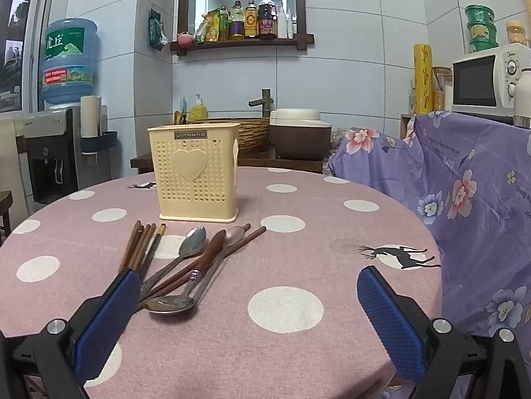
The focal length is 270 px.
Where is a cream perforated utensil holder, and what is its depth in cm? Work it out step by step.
Position in the image: (195, 159)
Edges: (154, 172), (236, 172)
Span in pixels = 236 - 154 = 82 px
Physical span ~ 13.5 cm
Depth = focal length * physical span / span in pixels = 270 * 13.5 / 82 = 44.5 cm
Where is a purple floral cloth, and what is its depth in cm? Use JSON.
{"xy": [476, 176], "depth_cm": 58.2}
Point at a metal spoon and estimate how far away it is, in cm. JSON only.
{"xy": [193, 244], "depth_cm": 33.5}
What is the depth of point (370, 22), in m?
1.151
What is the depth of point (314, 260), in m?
0.321
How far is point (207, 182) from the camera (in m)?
0.423
